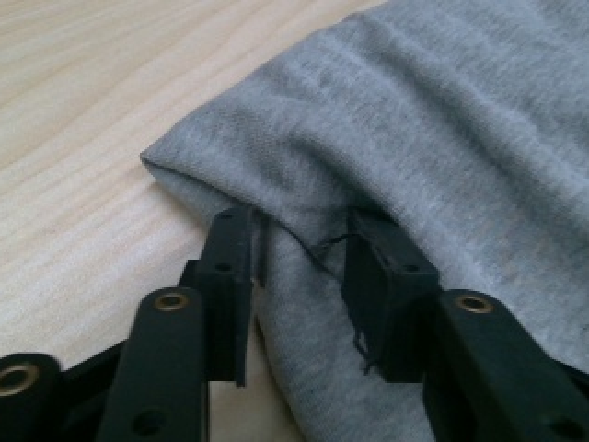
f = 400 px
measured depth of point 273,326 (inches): 3.6
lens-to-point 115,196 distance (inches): 4.9
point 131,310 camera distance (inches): 4.3
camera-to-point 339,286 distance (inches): 3.8
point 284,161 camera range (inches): 3.9
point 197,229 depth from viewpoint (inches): 4.5
